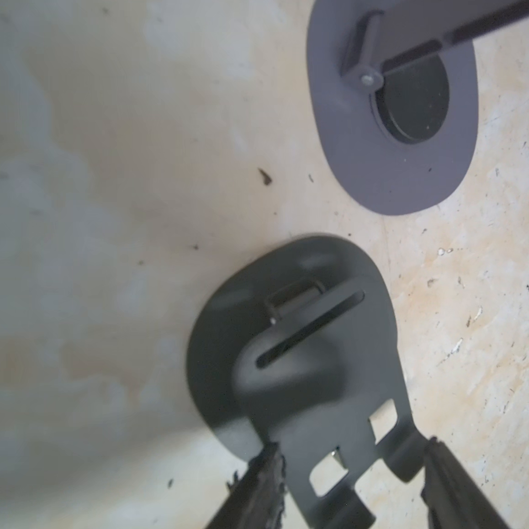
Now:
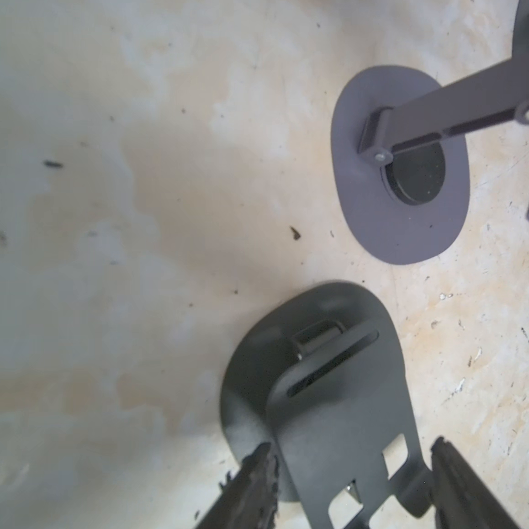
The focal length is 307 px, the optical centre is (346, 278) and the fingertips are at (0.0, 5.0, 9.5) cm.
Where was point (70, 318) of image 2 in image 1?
out of view
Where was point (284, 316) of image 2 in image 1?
[255, 275]
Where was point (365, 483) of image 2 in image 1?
[350, 449]
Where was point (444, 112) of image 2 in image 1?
[446, 9]
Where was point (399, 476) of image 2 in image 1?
[388, 441]
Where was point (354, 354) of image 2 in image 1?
[336, 317]
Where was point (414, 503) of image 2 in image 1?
[403, 466]
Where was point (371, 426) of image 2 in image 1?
[356, 393]
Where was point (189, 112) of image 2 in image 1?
[114, 12]
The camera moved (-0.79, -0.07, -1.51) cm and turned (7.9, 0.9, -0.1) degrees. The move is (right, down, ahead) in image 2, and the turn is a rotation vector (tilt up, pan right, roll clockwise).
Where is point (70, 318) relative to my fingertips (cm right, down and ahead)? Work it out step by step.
Same point in image 1: out of view, so can't triangulate
Depth by eye: about 8.4 cm
Right of the camera = (x - centre x) * depth / focal length = (70 - 346) * 8.4 / 307 = -7.6 cm
Down from the camera = (y - centre y) * depth / focal length = (318 - 278) * 8.4 / 307 = 1.1 cm
From the fingertips = (right, down, depth) - fingertips = (-7.6, 1.1, 8.4) - (0.0, 5.0, 9.5) = (-7.6, -3.9, -1.1) cm
Between the fingers? no
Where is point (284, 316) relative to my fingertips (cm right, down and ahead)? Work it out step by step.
Same point in image 1: (255, 275)
Lens distortion: small
Corrected for the turn = (255, 275) rotated by (-7.9, -0.9, 0.1) degrees = (249, 317)
Disparity in x = 249 - 284 = -35 px
Pixels from centre = 249 - 346 = -97 px
Depth = (focal length * move right - pixels from centre * move ahead) / disparity = (307 * (-0.79) - (-97) * (-1.51)) / (-35) = (-242.53 - 146.47) / (-35) = -389 / (-35) = 11.1 cm
Right of the camera = (x - centre x) * depth / focal length = (284 - 346) * 11.1 / 307 = -2.2 cm
Down from the camera = (y - centre y) * depth / focal length = (316 - 278) * 11.1 / 307 = 1.4 cm
From the fingertips = (right, down, depth) - fingertips = (-2.2, 1.4, 11.1) - (0.0, 5.0, 9.5) = (-2.2, -3.6, 1.6) cm
Between the fingers? no
